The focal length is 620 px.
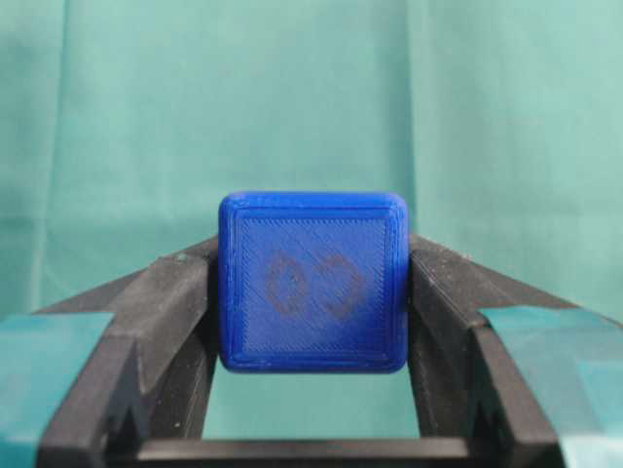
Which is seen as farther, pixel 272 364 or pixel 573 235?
pixel 573 235

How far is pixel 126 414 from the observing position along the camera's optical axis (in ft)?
0.300

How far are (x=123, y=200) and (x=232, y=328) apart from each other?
0.928 feet

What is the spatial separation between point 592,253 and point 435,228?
0.102 meters

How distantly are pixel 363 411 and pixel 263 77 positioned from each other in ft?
0.740

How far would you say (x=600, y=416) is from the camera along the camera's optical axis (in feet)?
0.292

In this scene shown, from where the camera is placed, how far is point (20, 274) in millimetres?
388

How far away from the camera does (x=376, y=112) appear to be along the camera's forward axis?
0.412 meters

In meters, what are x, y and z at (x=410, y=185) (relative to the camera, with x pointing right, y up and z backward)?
(0.071, 0.029, -0.404)

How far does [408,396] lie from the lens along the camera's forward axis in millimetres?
380

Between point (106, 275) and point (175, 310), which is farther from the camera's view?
point (106, 275)

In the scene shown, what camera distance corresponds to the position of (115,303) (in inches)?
4.17

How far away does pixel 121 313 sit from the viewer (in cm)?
10.2

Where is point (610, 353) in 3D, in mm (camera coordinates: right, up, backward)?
(46, -18, -91)

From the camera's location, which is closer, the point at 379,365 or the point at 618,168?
the point at 379,365

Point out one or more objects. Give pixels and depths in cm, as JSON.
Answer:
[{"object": "block", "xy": [312, 280], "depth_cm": 13.8}]

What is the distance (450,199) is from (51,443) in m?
0.348

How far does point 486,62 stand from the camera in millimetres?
419
